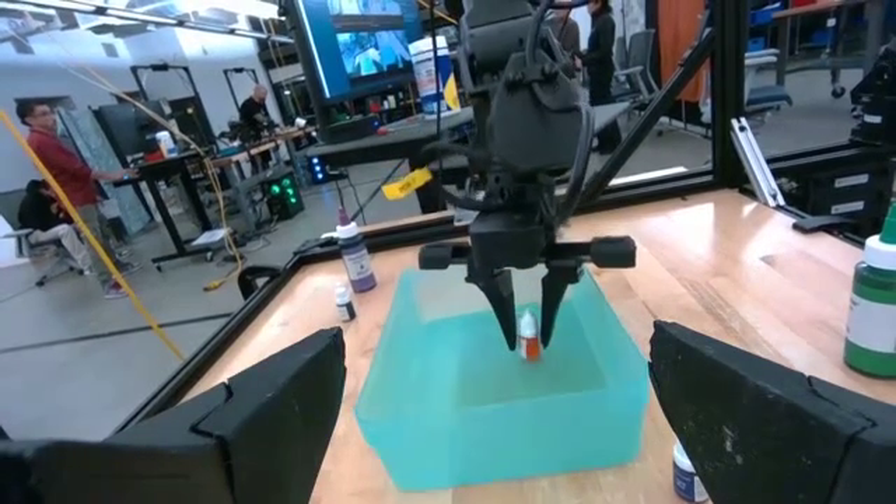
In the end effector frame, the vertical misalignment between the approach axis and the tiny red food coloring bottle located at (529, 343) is 0.158 m down.
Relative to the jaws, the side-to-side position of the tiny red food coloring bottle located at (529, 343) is 0.059 m to the right.
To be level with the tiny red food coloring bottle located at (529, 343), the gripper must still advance 0.262 m.
